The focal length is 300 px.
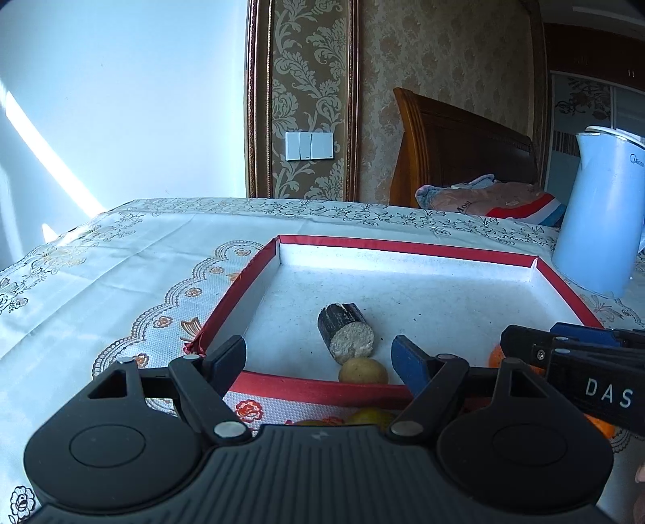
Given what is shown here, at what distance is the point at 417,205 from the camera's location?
44.43 inches

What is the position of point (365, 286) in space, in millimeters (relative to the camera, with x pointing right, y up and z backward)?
(46, -18, -296)

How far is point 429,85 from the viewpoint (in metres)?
1.16

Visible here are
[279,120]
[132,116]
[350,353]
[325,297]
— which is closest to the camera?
[350,353]

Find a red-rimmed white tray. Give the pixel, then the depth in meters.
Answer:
[250,278], 0.262 meters

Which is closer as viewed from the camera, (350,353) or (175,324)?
(350,353)

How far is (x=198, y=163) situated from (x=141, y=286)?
0.61 meters

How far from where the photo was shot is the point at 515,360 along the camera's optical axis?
0.285 ft

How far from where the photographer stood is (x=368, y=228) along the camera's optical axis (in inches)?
17.61

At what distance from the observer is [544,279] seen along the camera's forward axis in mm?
275

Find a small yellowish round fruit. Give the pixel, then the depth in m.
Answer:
(363, 371), 0.167 m

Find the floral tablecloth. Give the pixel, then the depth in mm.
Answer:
(121, 262), 337 mm

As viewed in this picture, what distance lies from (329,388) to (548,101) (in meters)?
3.62

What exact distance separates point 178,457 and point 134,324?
0.23 meters

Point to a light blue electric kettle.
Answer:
(601,209)

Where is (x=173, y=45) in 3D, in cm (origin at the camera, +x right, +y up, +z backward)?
(-40.5, 62.0, -59.6)

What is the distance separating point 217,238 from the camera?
409 millimetres

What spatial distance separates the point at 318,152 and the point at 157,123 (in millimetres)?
508

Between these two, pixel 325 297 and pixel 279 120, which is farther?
pixel 279 120

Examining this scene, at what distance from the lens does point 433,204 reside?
103.6cm

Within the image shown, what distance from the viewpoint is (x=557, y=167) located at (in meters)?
2.49
